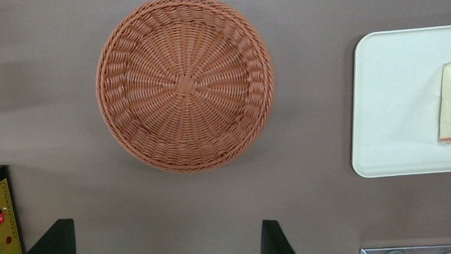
Robot, how far up or down in your own frame do you need to shift to line up with the basket weave?
up: 51mm
